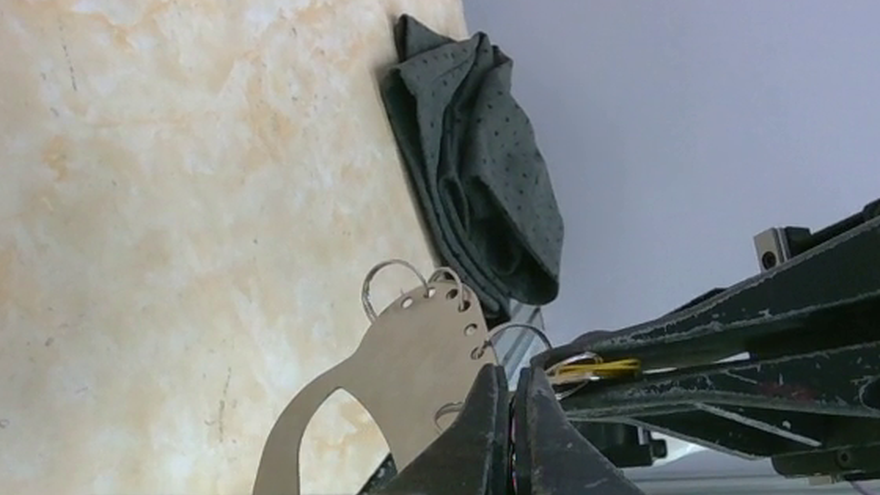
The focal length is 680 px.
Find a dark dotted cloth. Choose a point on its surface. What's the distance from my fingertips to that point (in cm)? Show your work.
Where the fingertips would meet: pixel (513, 376), depth ≈ 14.9 cm
Dark dotted cloth: pixel (462, 131), depth ≈ 55.6 cm
Ahead = object depth - fingertip depth = 55.6 - 14.9 = 40.7 cm
Right of the fingertips ≈ -4.2 cm
Down from the fingertips ≈ -14.7 cm
Distance = sqrt(ahead^2 + right^2 + down^2) = sqrt(40.7^2 + (-4.2)^2 + (-14.7)^2) = 43.5 cm
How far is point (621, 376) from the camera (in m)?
0.17
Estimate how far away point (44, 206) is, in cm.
22.2
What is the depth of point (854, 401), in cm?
14.8
